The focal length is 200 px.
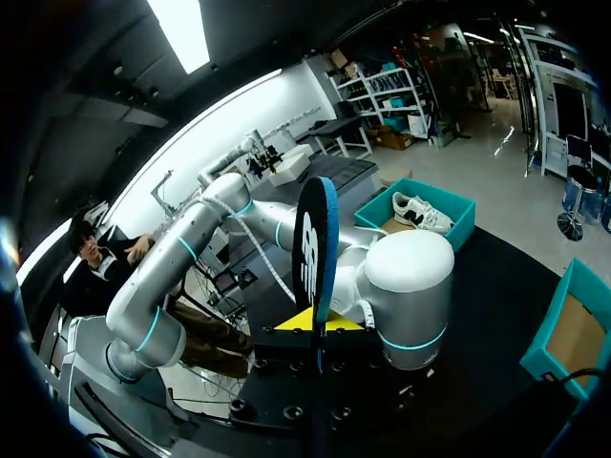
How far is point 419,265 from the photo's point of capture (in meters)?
0.165

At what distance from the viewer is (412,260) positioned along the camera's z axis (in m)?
0.171

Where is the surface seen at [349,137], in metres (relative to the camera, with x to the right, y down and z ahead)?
(0.639, -2.117, 3.990)

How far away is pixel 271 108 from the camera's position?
3853mm

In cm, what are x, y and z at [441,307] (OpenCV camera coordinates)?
(12.8, 7.8, 17.5)

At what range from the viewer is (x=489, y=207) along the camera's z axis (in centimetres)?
146.4

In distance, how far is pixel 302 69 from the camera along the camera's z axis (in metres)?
3.631

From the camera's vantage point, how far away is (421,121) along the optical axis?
106.66 inches

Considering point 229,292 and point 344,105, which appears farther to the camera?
point 344,105

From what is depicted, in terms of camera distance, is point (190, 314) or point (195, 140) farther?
point (195, 140)

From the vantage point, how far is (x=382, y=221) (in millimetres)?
862

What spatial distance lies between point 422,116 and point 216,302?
12.970 ft

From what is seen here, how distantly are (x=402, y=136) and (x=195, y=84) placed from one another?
4523mm

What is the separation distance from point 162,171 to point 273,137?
2.773m

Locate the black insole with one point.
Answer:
(314,239)

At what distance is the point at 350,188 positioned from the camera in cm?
138.4

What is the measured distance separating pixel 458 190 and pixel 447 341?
2.036m

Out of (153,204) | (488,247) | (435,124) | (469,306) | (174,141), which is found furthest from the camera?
(153,204)
